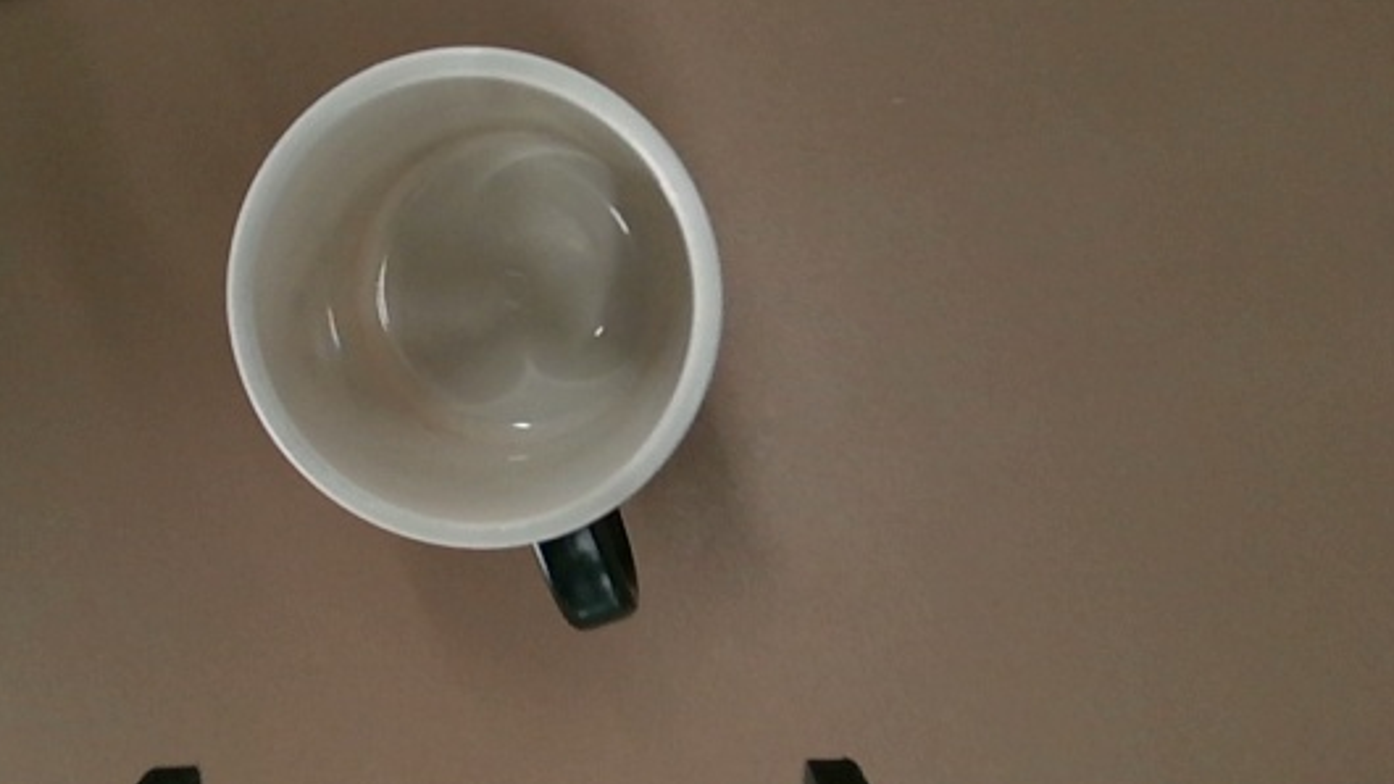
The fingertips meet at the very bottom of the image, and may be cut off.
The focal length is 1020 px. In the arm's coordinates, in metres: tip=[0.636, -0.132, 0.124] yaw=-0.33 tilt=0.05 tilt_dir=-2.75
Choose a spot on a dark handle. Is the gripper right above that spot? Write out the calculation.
Dark handle: at (590, 572)
Spot straight below the gripper: (549, 550)
Gap right in the image ≈ 0.013 m
Gap up in the image ≈ 0.014 m, ignoring height (the point only appears below the landing spot because of the viewpoint)
Image right, in the arm's axes = (cos(yaw), sin(yaw)) = (cos(-0.33), sin(-0.33)) = (0.946, -0.324)
Image up, in the arm's axes = (-sin(yaw), cos(yaw)) = (0.324, 0.946)
Move = gap right · image right + gap up · image up = 0.013 · (0.946, -0.324) + 0.014 · (0.324, 0.946) = (0.017, 0.009) m
New position = tip + move = (0.636, -0.132) + (0.017, 0.009) = (0.653, -0.123) m
Length of the move = √(0.017² + 0.009²) = 0.019 m
Lined up (within 0.02 m)? 0.019 < 0.02, so yes
